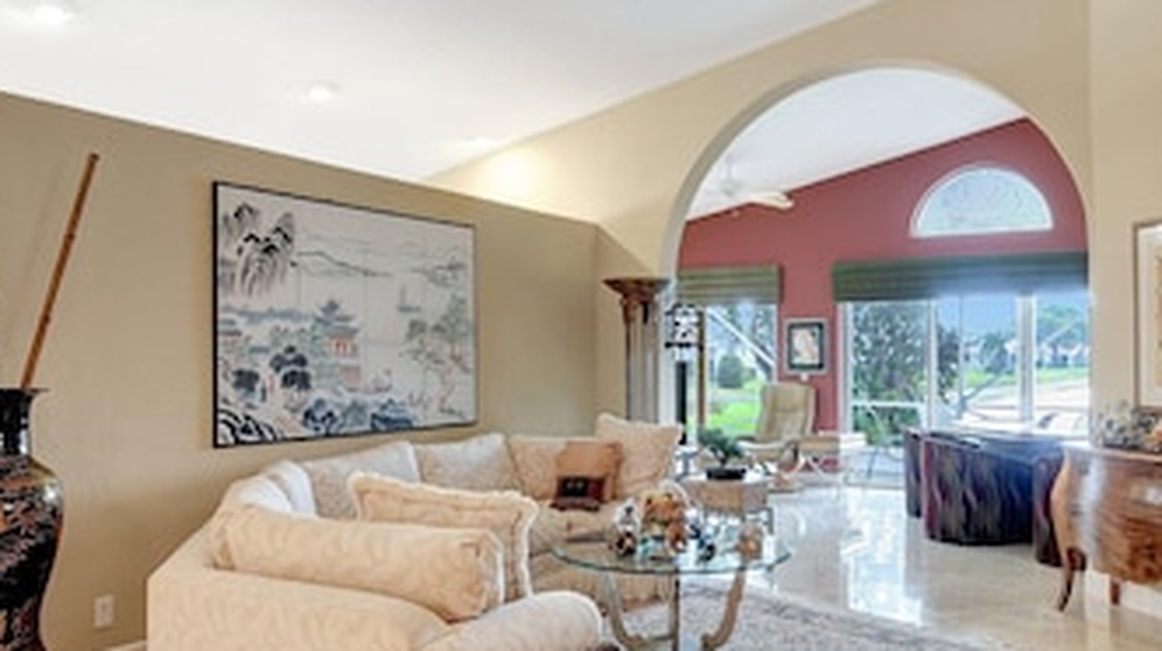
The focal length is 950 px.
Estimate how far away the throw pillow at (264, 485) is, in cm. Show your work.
Edge pixels: (225, 494), (316, 507)
Real size ≈ 36.6 cm
Size in the image = √((316 - 225)² + (507 - 494)²) = 92 px
Distance from the camera = focal length · real size / size in the image = 950 · 36.6 / 92 = 377.9 cm
